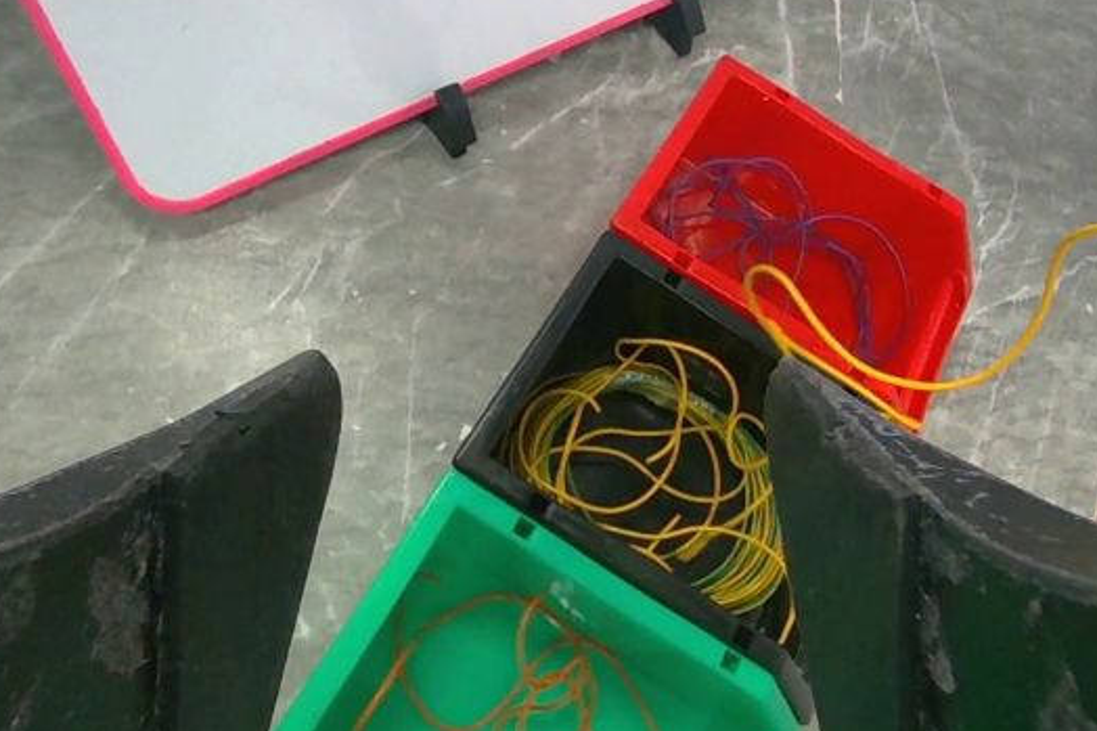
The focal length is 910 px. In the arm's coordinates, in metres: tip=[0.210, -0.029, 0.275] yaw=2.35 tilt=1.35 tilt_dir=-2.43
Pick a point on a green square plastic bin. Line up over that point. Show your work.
Green square plastic bin: pixel (476, 549)
Where the gripper would land: (426, 542)
Offset right in the picture ≈ 0.023 m
Offset up in the picture ≈ 0.004 m
Picture right, in the arm's axes = (cos(yaw), sin(yaw)) = (cos(2.35), sin(2.35)) = (-0.703, 0.711)
Picture up, in the arm's axes = (-sin(yaw), cos(yaw)) = (-0.711, -0.703)
Move = offset right × picture right + offset up × picture up = 0.023 × (-0.703, 0.711) + 0.004 × (-0.711, -0.703) = (-0.019, 0.014) m
New position = tip + move = (0.210, -0.029) + (-0.019, 0.014) = (0.191, -0.015) m
Distance to move = √((-0.019)² + 0.014²) = 0.024 m
Lined up before moving (within 0.02 m)? 0.024 ≥ 0.02, so no
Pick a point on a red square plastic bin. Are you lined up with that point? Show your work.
Red square plastic bin: pixel (748, 120)
Where the gripper would land: (426, 542)
Offset right in the picture ≈ 0.144 m
Offset up in the picture ≈ 0.214 m
Picture right, in the arm's axes = (cos(yaw), sin(yaw)) = (cos(2.35), sin(2.35)) = (-0.703, 0.711)
Picture up, in the arm's axes = (-sin(yaw), cos(yaw)) = (-0.711, -0.703)
Move = offset right × picture right + offset up × picture up = 0.144 × (-0.703, 0.711) + 0.214 × (-0.711, -0.703) = (-0.253, -0.048) m
New position = tip + move = (0.210, -0.029) + (-0.253, -0.048) = (-0.043, -0.077) m
Distance to move = √((-0.253)² + (-0.048)²) = 0.258 m
Lined up (within 0.02 m)? 0.258 ≥ 0.02, so no
